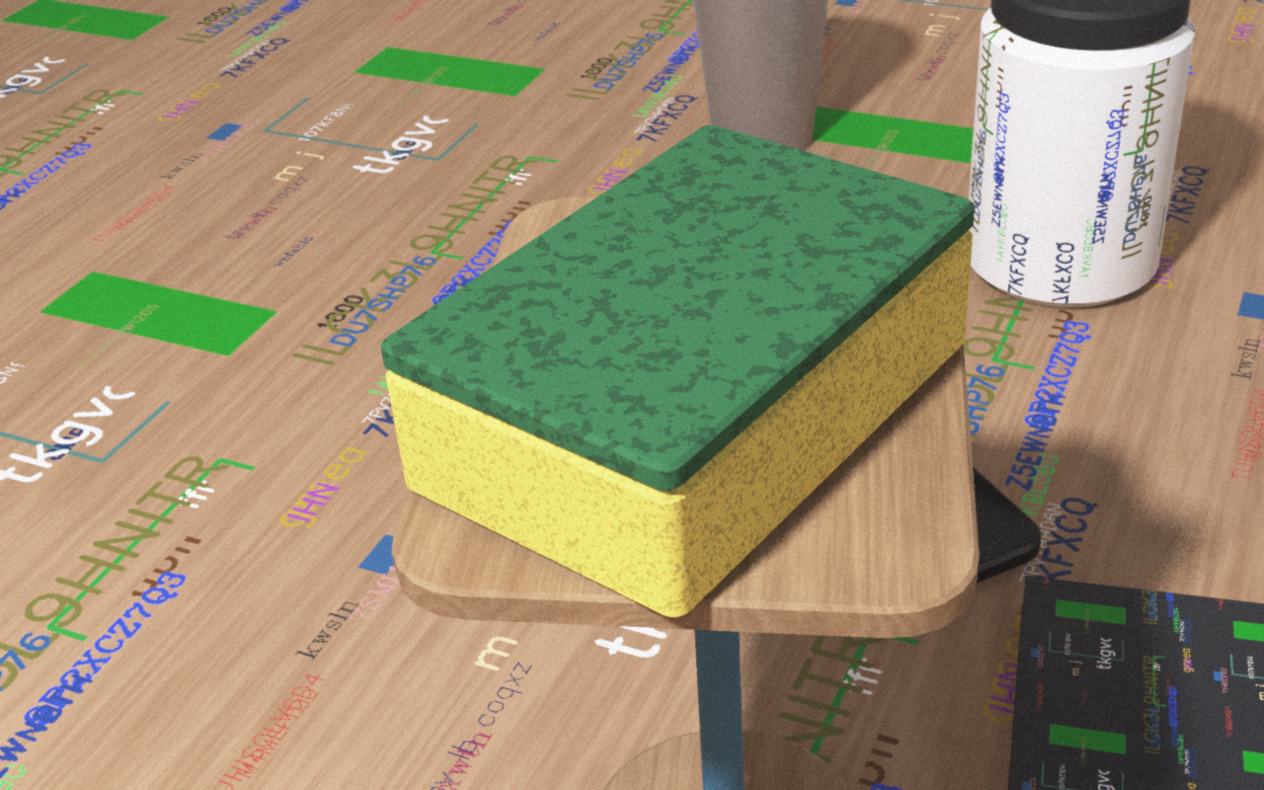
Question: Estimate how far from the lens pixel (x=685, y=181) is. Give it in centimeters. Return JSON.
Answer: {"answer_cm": 34.6}

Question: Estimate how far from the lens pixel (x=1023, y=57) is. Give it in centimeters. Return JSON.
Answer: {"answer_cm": 60.5}

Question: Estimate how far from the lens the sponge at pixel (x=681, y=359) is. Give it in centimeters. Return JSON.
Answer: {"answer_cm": 29.2}

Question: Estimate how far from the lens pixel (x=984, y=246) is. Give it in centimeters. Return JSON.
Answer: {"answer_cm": 66.6}

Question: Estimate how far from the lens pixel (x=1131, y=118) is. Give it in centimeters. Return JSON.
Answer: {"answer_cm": 60.6}

